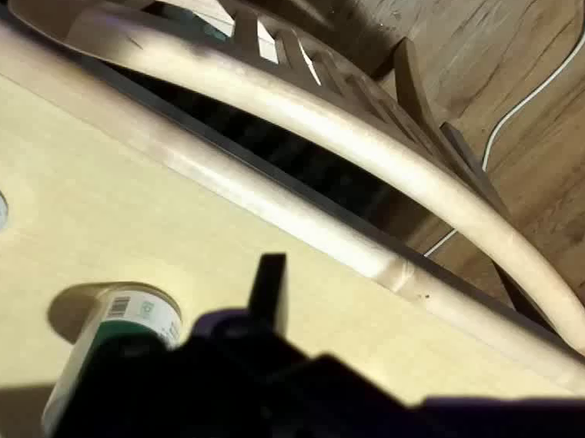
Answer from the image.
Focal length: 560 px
Which of these two is further from the camera: the spot at pixel (464, 34), the spot at pixel (163, 277)?
[1] the spot at pixel (464, 34)
[2] the spot at pixel (163, 277)
1
From where this photo was taken, how far away is the spot at pixel (207, 87)?
[1] 307 mm
[2] 1204 mm
[3] 484 mm
[4] 763 mm
1
Could you estimate how far the bottle located at (137, 316) is from the camera?
[1] 157 mm
[2] 480 mm
[3] 275 mm
[4] 839 mm
2
Compute the depth of the spot at pixel (148, 127) in camera coordinates.
[1] 440 mm
[2] 806 mm
1
Measure the spot at pixel (348, 39) to the spot at pixel (464, 34), straight line.
[1] 382 mm
[2] 250 mm
2
Need depth of the spot at pixel (348, 39) from the camera.
[1] 1183 mm
[2] 2081 mm
1
What's the depth of the spot at pixel (259, 376) in this frame?
[1] 98 mm
[2] 53 mm
[3] 28 mm
1
Estimate the real-world distance between the spot at pixel (249, 96) and the bottle located at (137, 316).
[1] 53 mm
[2] 251 mm
[3] 115 mm
[4] 547 mm
2
